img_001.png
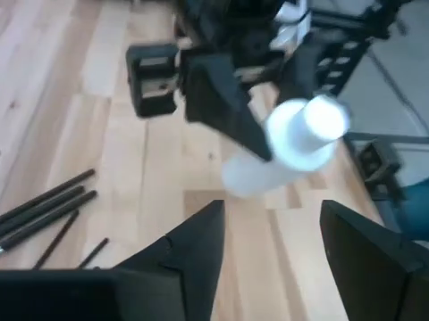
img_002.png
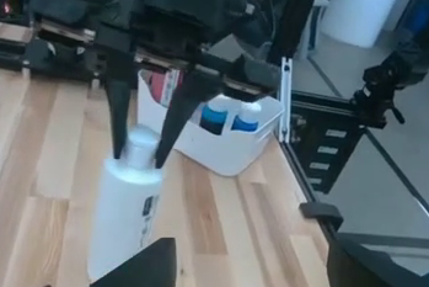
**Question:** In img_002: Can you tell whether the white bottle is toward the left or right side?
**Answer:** left

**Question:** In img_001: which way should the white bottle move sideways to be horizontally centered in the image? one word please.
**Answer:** left

